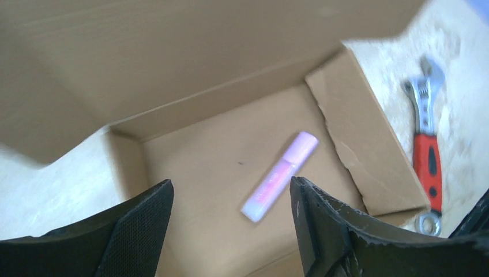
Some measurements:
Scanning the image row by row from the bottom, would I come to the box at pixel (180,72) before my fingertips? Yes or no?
No.
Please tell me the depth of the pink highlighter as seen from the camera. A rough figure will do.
11 in.
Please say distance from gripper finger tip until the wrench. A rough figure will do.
13 in.
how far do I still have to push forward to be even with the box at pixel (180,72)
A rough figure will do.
4 in.
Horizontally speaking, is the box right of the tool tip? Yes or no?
No.
